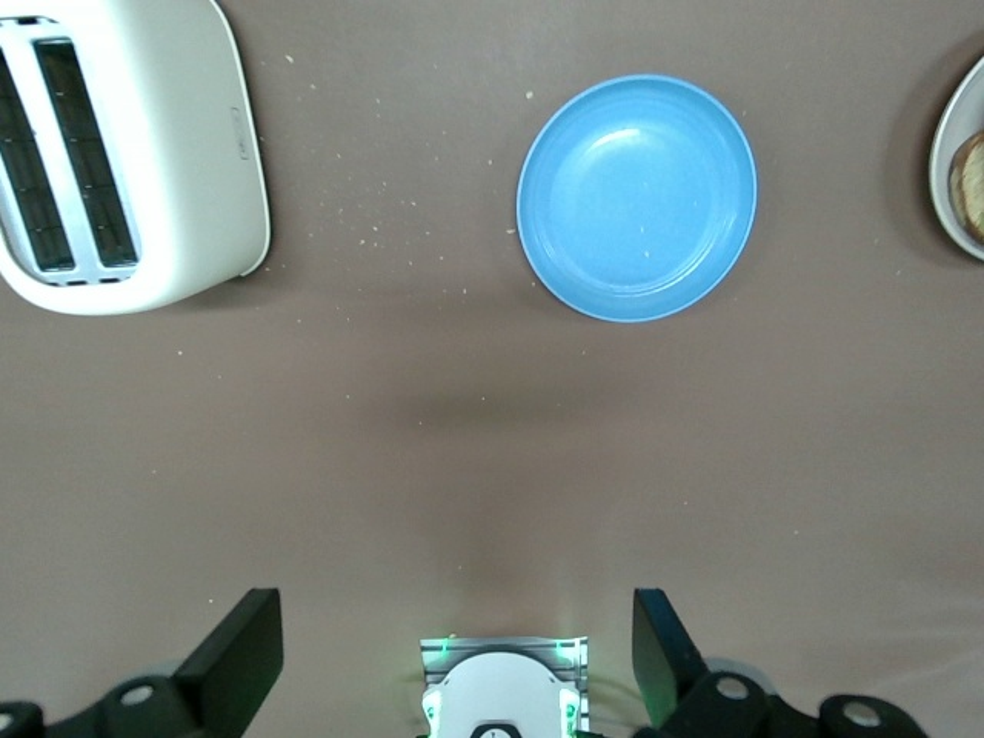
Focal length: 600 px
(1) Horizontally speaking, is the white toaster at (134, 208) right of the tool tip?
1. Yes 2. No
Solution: 2.
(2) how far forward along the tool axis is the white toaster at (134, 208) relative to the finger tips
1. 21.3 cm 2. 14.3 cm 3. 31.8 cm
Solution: 1.
